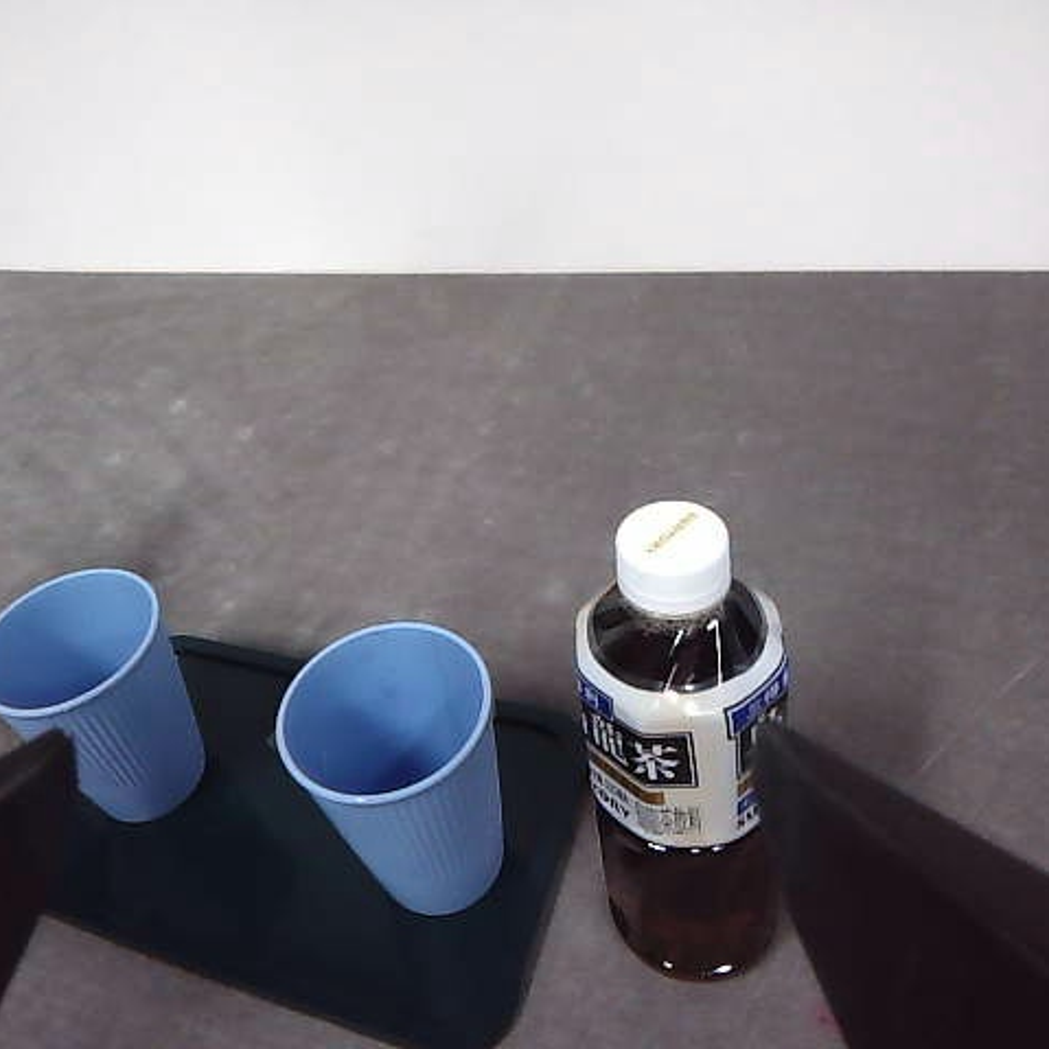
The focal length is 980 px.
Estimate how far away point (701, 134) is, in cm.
67.9
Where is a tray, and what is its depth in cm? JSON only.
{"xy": [244, 890], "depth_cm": 44.0}
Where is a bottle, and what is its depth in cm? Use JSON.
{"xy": [682, 653], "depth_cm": 27.6}
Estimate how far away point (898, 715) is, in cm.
44.3
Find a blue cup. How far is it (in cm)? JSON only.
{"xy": [77, 660], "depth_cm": 47.1}
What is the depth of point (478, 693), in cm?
37.2
